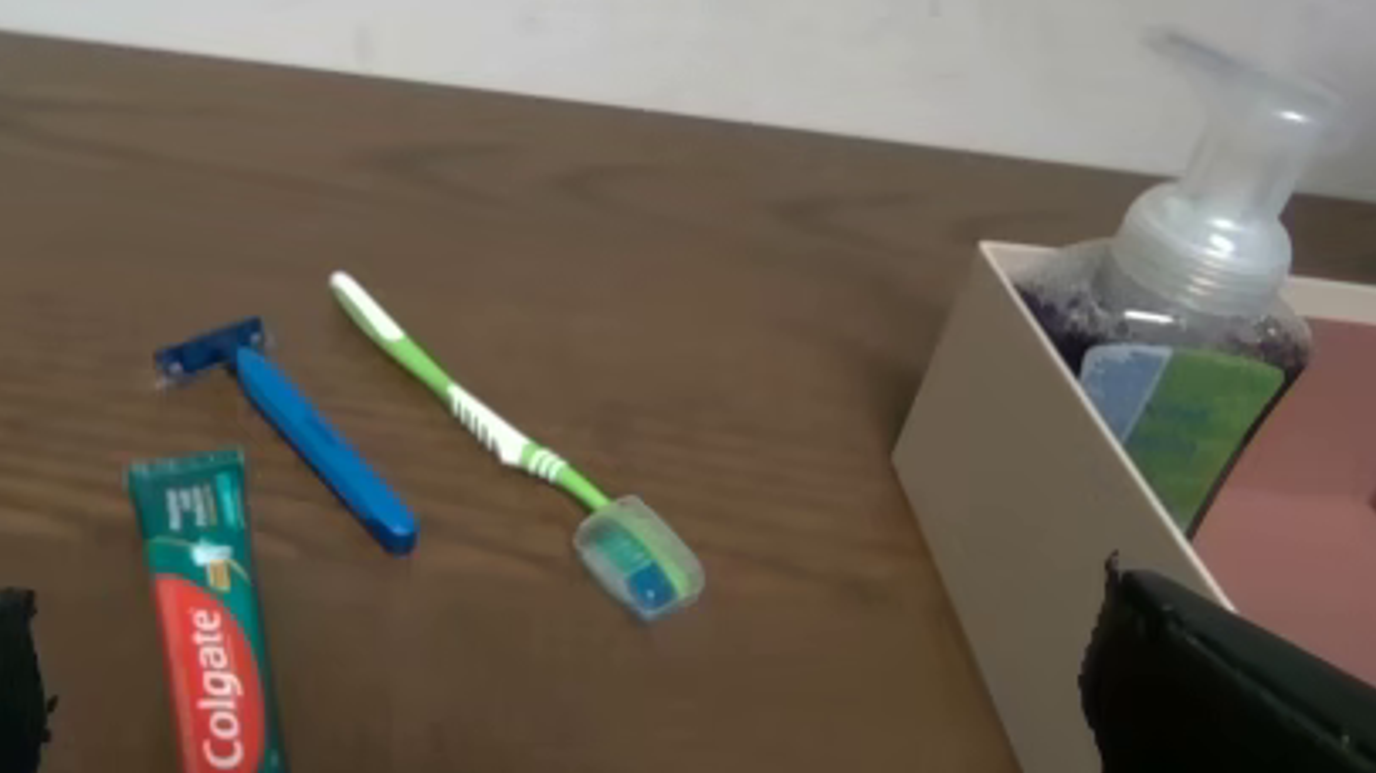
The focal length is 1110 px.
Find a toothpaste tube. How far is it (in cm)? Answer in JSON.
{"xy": [184, 489], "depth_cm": 31.8}
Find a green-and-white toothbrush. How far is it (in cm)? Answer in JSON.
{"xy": [628, 547], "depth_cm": 32.0}
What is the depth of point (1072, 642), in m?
0.269
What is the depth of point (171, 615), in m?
0.274
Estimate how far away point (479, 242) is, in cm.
48.2
